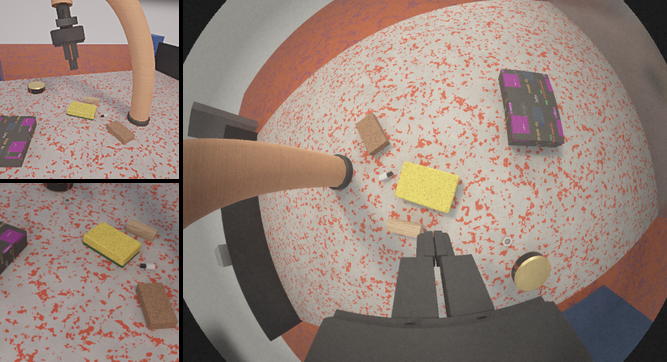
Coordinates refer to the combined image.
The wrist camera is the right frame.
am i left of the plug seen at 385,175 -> no
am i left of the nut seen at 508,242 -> yes
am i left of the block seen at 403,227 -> no
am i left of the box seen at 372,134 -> no
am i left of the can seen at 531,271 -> yes
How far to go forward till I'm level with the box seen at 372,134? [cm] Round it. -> 22 cm in the pointing direction.
